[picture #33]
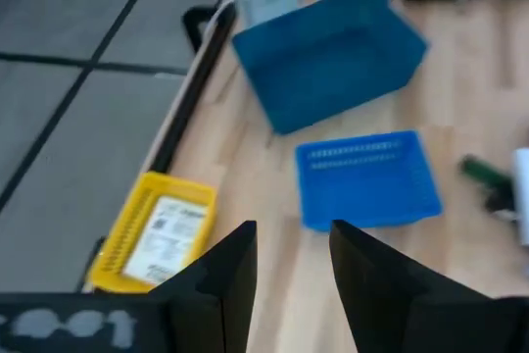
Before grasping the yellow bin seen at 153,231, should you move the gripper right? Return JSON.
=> {"result": false}
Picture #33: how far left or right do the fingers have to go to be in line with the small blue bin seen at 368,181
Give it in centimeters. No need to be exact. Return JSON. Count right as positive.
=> {"right_cm": 13}
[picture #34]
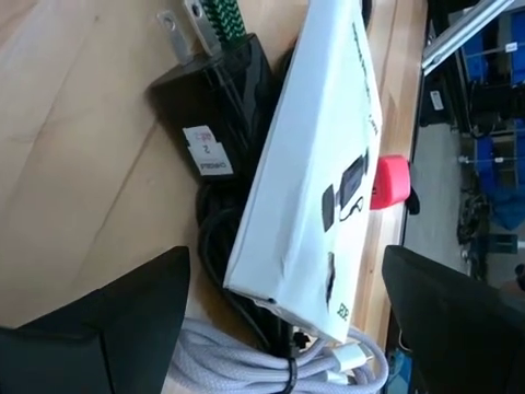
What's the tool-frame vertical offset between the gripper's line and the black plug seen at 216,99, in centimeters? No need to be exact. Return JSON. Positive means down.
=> {"down_cm": -5}
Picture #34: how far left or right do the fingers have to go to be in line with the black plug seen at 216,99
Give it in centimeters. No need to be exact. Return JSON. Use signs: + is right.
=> {"right_cm": -2}
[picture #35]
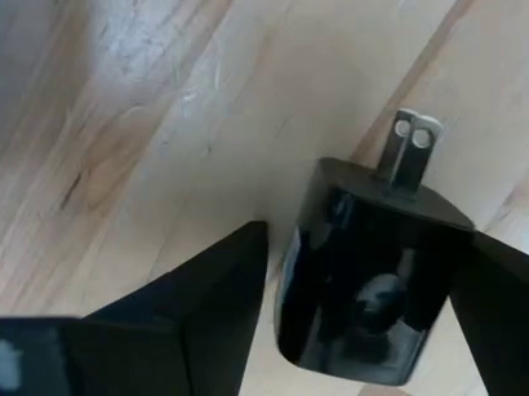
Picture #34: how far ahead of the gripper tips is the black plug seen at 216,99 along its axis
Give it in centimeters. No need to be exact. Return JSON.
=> {"result_cm": 1}
